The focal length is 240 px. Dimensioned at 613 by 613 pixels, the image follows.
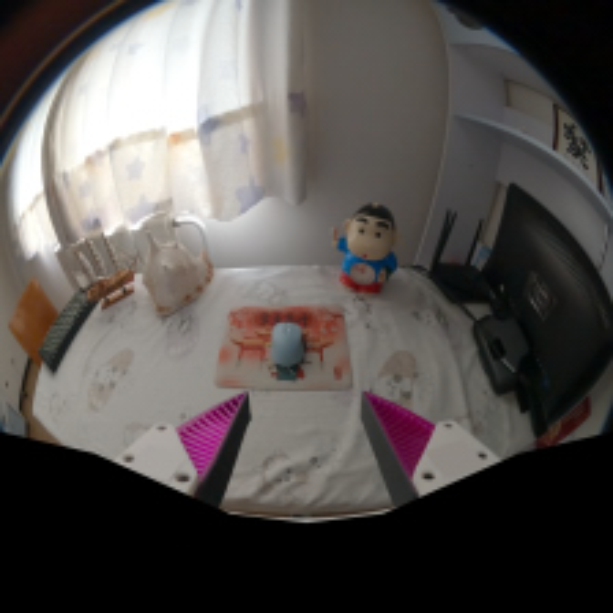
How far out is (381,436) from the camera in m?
0.100

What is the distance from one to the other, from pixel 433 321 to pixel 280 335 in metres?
0.380

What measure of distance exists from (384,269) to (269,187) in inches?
17.68

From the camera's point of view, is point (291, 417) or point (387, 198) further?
point (387, 198)

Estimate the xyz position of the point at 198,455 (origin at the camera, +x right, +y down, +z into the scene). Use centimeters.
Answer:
(-4.5, 6.2, 7.7)

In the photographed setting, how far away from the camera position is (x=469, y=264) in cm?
67.0

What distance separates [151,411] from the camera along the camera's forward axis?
358 millimetres

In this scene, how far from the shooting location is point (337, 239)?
0.563 meters

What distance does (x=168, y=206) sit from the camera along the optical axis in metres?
0.706

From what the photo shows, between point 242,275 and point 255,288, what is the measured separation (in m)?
0.072

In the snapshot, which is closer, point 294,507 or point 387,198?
point 294,507

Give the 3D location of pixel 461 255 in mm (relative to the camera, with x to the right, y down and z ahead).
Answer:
(657, -211, 850)

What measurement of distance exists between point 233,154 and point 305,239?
16.37 inches

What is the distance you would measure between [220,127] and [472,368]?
85.3cm

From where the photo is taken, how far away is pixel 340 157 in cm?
63.9

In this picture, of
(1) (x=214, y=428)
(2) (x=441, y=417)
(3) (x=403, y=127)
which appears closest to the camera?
(1) (x=214, y=428)

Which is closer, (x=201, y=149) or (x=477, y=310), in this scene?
(x=201, y=149)

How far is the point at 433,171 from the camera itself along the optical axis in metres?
0.630

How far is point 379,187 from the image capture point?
70.2cm

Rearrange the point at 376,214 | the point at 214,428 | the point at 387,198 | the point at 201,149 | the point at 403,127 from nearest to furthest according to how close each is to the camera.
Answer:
the point at 214,428
the point at 376,214
the point at 201,149
the point at 403,127
the point at 387,198

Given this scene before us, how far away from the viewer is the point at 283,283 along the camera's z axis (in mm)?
617

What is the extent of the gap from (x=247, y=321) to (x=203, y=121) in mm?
535

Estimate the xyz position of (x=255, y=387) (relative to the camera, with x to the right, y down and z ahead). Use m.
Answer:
(-0.095, 0.152, 0.421)
